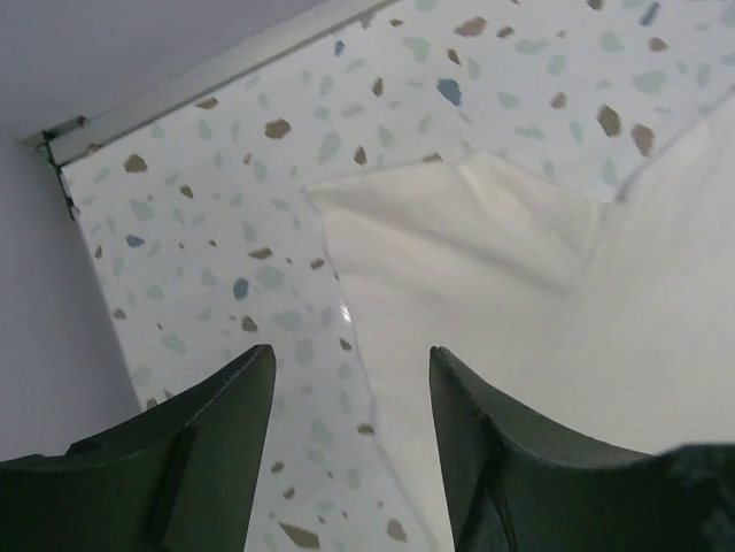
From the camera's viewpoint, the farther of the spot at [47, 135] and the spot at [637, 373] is the spot at [47, 135].
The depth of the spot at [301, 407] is 12.5 inches.
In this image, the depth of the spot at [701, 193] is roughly 10.8 inches.
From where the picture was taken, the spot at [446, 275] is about 11.8 inches away.
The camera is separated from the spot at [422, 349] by 11.9 inches.
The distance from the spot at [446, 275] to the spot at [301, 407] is 5.4 inches.
